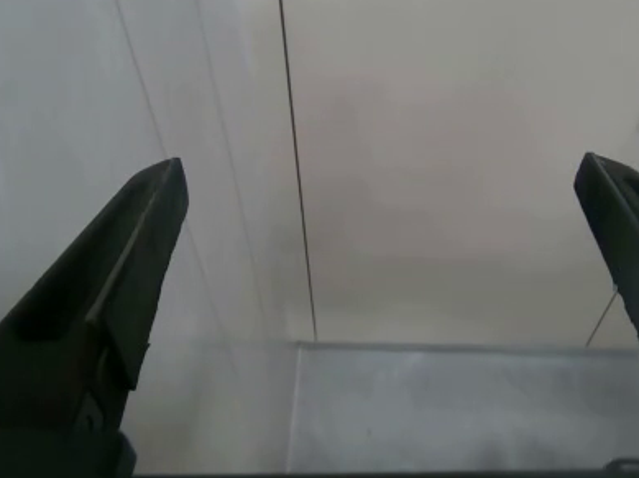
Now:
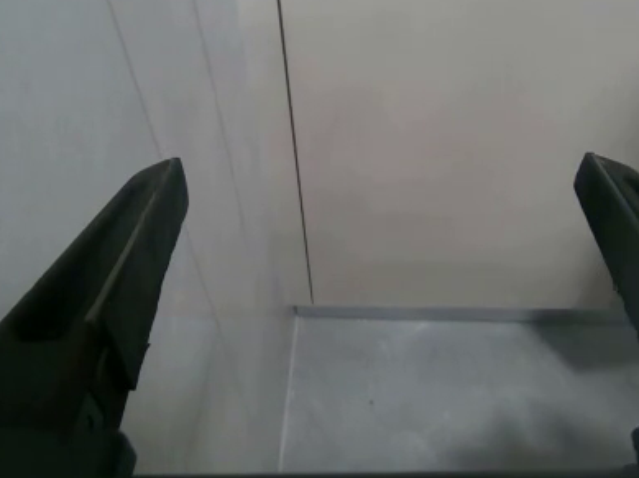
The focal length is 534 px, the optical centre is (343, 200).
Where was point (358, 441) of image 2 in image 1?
[357, 466]
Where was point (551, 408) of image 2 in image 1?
[535, 438]
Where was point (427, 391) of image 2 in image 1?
[421, 421]
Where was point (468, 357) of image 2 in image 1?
[460, 388]
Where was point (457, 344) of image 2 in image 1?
[450, 375]
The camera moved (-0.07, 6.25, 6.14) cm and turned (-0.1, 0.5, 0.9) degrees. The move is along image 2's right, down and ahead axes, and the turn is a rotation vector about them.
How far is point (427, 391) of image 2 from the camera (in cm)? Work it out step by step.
Match in image 1: (421, 421)
Lens distortion: small
With the camera's turn undone = (421, 421) rotated by (0.1, -0.5, -0.9) degrees = (420, 418)
Disparity in y = 418 − 391 = 27 px
Pixels from centre = 418 − 200 = 218 px
Depth = (focal length × move down − pixels from centre × move ahead) ÷ disparity = (534 × 6.25 − 218 × 6.14) ÷ 27 = (3337.5 − 1338.52) ÷ 27 = 1998.98 ÷ 27 = 74.0 cm
